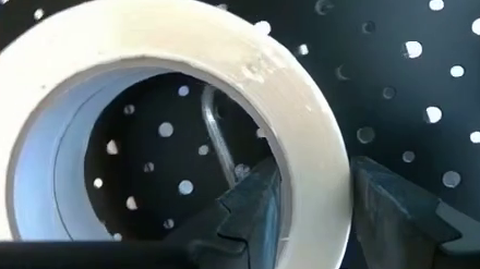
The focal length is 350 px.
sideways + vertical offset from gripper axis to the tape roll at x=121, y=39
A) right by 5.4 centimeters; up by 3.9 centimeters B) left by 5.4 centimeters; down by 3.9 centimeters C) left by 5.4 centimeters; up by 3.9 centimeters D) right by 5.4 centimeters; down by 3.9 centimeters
C)
